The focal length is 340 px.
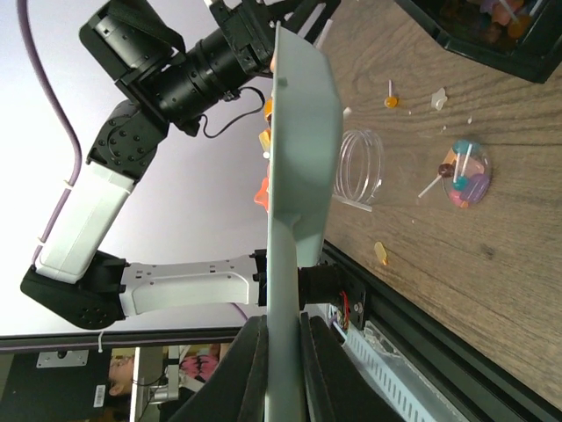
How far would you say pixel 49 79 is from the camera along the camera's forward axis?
0.688 metres

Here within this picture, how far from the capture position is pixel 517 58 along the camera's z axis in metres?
0.219

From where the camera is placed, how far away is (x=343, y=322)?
0.552 m

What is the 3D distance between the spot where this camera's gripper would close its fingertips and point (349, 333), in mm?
491

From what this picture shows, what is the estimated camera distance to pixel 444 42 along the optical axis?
23.8 cm

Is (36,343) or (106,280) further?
(36,343)

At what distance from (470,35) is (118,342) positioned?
0.876m

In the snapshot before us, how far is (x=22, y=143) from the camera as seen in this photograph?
2.284 feet

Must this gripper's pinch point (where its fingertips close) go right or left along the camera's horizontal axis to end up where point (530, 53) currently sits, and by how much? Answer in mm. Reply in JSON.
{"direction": "right", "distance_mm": 159}

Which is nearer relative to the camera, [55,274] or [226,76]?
[226,76]

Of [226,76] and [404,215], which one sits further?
[404,215]

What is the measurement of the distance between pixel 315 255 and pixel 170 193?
69.1 centimetres

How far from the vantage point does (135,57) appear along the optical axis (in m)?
0.321

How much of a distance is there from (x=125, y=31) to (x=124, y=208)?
52.6cm

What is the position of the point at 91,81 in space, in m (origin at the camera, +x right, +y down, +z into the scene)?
(-0.389, -0.269, 0.704)

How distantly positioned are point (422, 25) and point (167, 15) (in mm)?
634

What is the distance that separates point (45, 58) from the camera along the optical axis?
68.0 cm

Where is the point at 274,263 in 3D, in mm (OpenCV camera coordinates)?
(-1, 15, 99)

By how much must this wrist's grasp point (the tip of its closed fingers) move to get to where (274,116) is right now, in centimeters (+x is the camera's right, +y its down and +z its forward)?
(-0.3, -6.3, 1.0)

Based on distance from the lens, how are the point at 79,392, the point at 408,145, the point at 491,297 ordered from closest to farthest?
1. the point at 491,297
2. the point at 408,145
3. the point at 79,392

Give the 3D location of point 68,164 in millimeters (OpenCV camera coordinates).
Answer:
(-447, -98, 722)

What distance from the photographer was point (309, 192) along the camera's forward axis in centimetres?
11.7

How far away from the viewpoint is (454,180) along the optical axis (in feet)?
0.997

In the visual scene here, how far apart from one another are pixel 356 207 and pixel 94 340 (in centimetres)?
68.4

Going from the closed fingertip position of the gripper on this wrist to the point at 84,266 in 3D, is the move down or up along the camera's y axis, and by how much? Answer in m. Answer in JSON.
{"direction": "down", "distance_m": 0.037}

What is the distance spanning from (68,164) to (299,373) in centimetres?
80.0

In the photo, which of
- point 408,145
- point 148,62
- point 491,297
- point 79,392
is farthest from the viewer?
point 79,392
